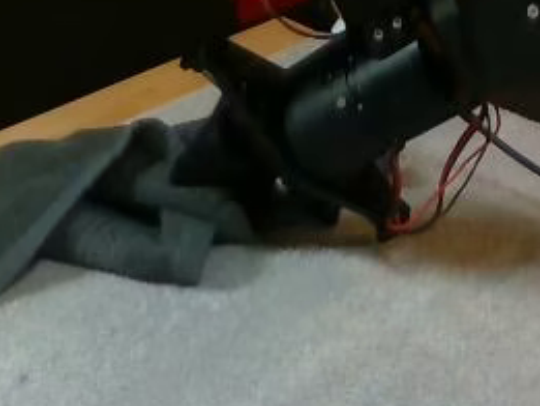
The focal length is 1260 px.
Q: distance camera the crumpled towel seen at (69, 208)
Report lengths in cm. Answer in a sentence.
A: I'd say 68.9 cm.
Q: Is point (474, 19) at less than 20 cm from the camera? Reply YES or NO.
A: NO
Q: Identify whichever of point (94, 187) and point (392, 394) lies farther from the camera. Tell me briefly.
A: Point (94, 187), I'd say.
Q: Of the two, point (406, 168) and point (67, 54), which is closest to the camera? Answer in a sentence.
A: I'd say point (406, 168).
Q: In three-dimensional space, how far apart are the crumpled towel seen at (69, 208) and point (94, 187)? Report lengths in cm. Tell me briefly.
A: Roughly 3.0 cm.
